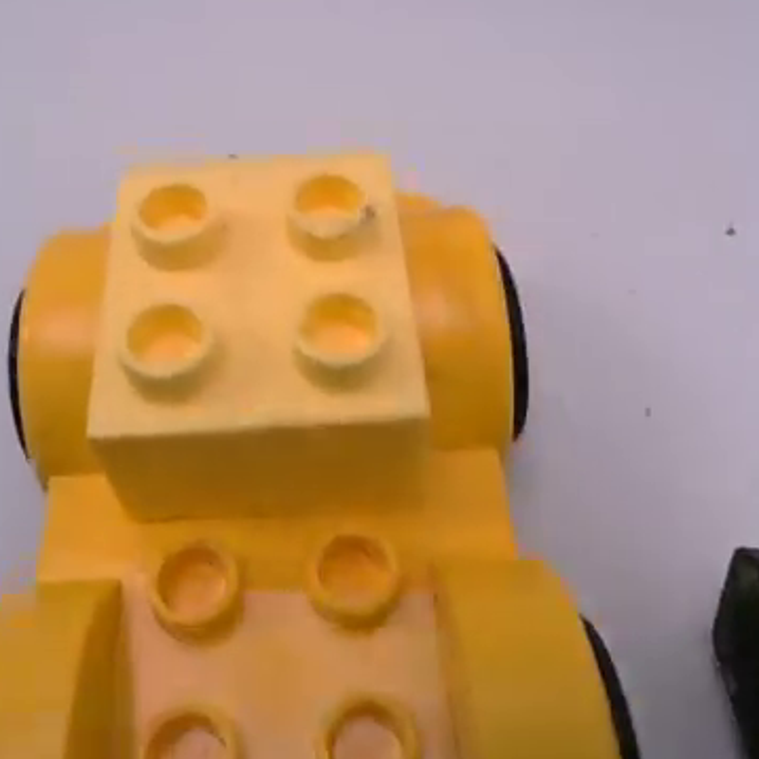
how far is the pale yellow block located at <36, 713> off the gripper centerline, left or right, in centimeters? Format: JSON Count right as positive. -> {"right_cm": -2.4}
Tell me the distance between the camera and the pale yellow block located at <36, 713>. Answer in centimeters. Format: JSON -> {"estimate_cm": 7.0}
